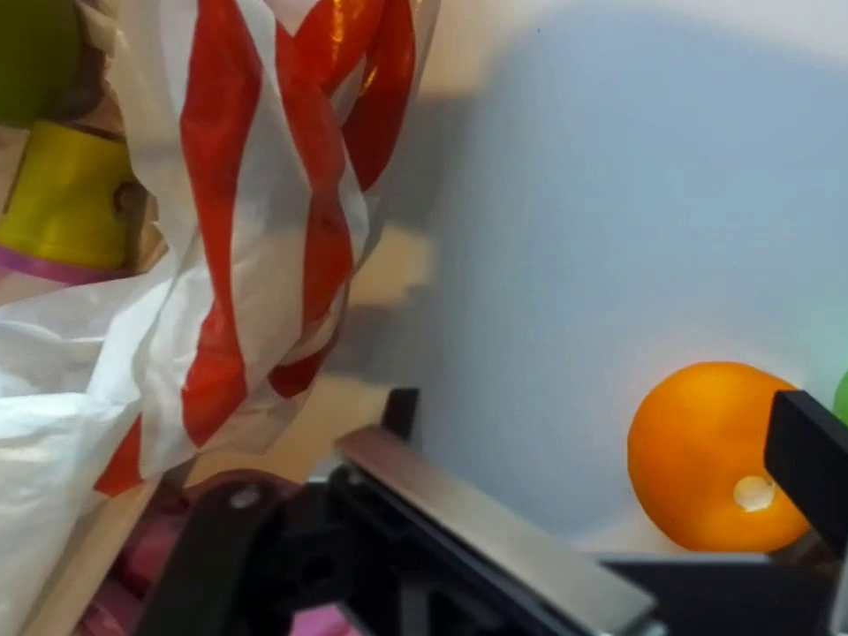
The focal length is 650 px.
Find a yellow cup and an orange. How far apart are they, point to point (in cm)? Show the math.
Yellow cup: at (74, 198), depth ≈ 24.3 cm
Orange: at (701, 460), depth ≈ 24.2 cm
Offset across the image ≈ 25.4 cm
Depth offset = 24.3 - 24.2 = 0.1 cm
Distance = sqrt(offset across the image^2 + depth offset^2) = sqrt(25.4^2 + 0.1^2) = 25.4 cm
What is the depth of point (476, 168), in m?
0.272
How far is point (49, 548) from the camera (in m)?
0.221
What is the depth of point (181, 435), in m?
0.217
